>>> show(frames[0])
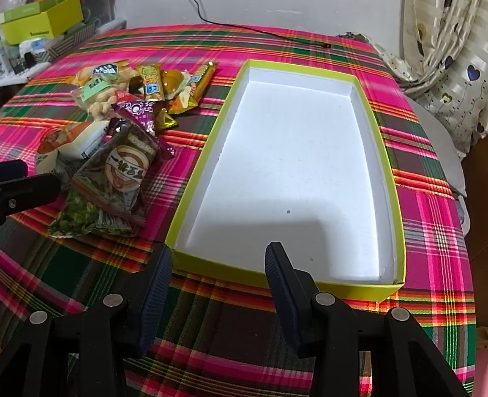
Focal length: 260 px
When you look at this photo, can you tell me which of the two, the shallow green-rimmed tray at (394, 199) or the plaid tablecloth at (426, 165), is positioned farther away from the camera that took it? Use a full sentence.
Depth comparison of the shallow green-rimmed tray at (394, 199) and the plaid tablecloth at (426, 165): the farther is the plaid tablecloth.

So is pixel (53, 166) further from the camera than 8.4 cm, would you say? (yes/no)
yes

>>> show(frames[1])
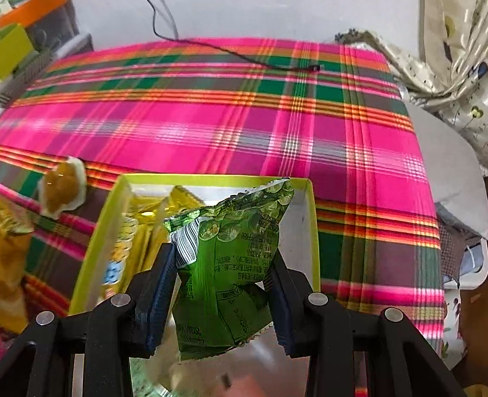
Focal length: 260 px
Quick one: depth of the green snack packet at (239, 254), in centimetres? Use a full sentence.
The distance between the lens and the green snack packet at (239, 254) is 9.3 cm.

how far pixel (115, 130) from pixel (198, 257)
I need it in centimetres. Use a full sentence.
A straight line from pixel (115, 130) to pixel (198, 257) would be 26.0 cm long.

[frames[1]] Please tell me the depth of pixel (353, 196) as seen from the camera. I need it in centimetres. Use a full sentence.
Pixel (353, 196) is at a depth of 21.2 cm.

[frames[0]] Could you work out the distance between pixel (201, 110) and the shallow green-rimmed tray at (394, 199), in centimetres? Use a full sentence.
Taking depth into account, pixel (201, 110) and the shallow green-rimmed tray at (394, 199) are 23.0 cm apart.

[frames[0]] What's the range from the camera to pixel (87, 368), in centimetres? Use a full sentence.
The distance from the camera to pixel (87, 368) is 4.5 cm.

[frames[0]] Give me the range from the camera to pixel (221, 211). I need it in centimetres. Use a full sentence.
The depth at pixel (221, 211) is 20.3 cm.

